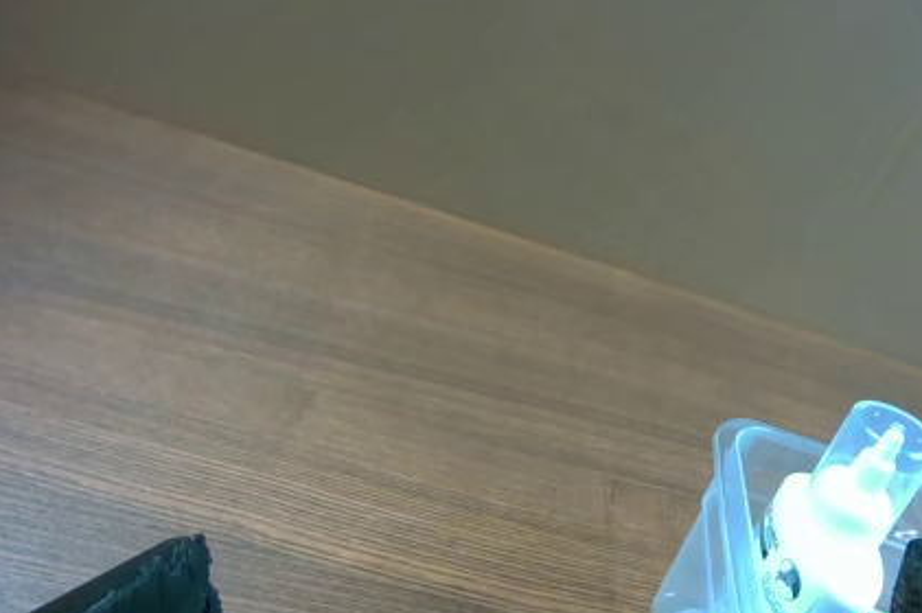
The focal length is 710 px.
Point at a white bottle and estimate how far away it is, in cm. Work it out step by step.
Position in the image: (835, 509)
Opposite edges: (767, 510), (882, 559)
Size in the image = sqrt((882 - 767)^2 + (559 - 510)^2) = 125 px
Real size ≈ 3.9 cm
Depth = focal length * real size / size in the image = 710 * 3.9 / 125 = 22.2 cm
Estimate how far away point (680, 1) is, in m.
0.504
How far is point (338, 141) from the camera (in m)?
0.574
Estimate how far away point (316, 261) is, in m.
0.476
